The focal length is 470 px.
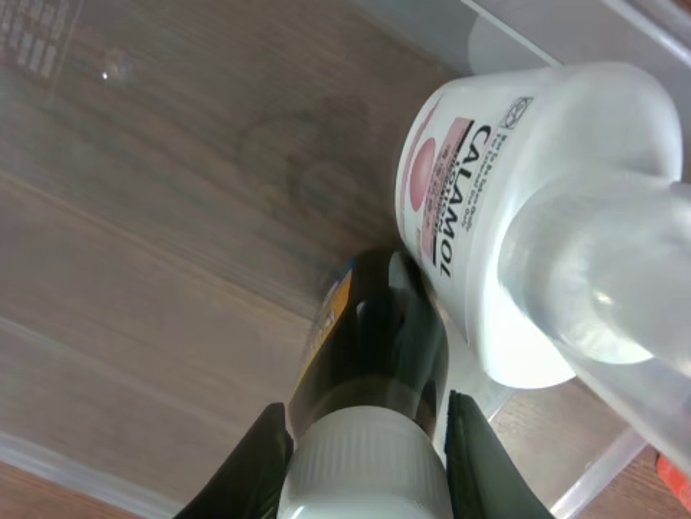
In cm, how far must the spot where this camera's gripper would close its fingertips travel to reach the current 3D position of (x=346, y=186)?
10.3

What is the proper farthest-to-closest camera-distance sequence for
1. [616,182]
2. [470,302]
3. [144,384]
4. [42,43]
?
[144,384]
[42,43]
[470,302]
[616,182]

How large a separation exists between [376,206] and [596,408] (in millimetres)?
138

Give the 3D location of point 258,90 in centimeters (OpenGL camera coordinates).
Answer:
(-3.1, 6.0, -16.5)

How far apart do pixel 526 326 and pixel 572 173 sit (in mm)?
29

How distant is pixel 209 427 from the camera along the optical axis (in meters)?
0.214

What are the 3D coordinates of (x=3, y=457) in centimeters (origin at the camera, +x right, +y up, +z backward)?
(-16.4, -9.5, -22.1)

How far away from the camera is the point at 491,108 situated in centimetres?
9.7

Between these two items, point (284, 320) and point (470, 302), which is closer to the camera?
point (470, 302)

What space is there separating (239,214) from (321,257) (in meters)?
0.036

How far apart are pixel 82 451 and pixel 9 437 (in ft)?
0.113

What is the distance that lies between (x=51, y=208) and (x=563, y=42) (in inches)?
7.82

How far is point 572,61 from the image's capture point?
0.162 metres

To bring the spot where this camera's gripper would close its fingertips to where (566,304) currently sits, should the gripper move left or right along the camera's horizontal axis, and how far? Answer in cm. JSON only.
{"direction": "right", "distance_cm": 3.2}

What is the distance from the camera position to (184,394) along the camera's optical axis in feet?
0.683

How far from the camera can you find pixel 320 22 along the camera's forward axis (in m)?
0.158

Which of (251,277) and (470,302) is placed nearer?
(470,302)

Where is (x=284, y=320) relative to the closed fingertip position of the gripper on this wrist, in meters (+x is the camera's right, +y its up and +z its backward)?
(-0.025, 0.009, -0.101)

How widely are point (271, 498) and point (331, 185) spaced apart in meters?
0.123

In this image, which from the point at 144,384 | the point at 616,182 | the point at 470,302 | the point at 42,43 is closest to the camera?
the point at 616,182

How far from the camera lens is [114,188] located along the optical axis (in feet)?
0.581

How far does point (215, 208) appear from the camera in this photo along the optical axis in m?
0.180

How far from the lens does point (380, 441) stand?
0.076 metres

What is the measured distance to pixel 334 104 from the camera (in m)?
0.167

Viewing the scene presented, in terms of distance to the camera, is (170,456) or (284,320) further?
(170,456)

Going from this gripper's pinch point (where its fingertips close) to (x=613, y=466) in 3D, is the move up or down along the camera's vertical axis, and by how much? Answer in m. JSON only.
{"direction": "down", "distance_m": 0.064}

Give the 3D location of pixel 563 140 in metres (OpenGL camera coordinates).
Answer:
(0.036, 0.020, -0.077)
